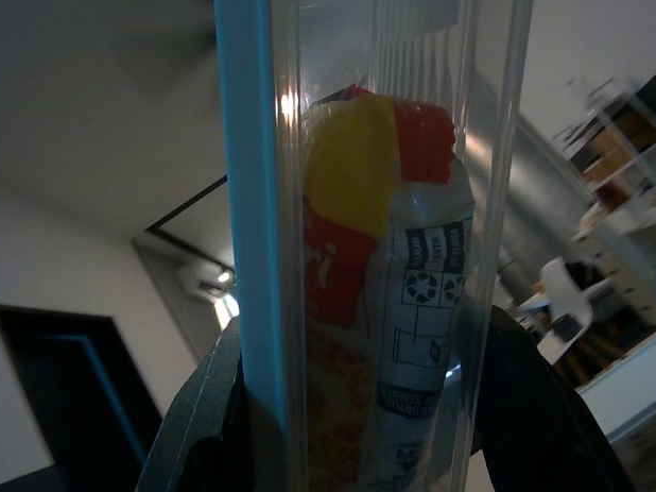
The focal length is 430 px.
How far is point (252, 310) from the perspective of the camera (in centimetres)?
7.0

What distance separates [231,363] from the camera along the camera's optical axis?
77 mm

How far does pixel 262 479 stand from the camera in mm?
78

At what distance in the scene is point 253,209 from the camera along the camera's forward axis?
68 millimetres

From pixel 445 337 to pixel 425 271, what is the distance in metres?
0.01

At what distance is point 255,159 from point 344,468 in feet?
0.20

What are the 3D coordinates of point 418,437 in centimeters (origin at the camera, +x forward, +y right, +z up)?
(8.1, 1.7, -3.5)

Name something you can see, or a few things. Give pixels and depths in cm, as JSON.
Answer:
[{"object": "red-and-yellow packet", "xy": [378, 299], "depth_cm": 7.5}]

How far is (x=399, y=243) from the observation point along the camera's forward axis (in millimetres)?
73

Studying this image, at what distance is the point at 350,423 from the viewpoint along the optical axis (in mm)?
81

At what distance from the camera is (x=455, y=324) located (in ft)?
0.25

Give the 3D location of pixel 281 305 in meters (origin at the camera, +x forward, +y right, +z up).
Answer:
(0.069, -0.007, -0.009)

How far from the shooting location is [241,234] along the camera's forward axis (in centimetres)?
6.9
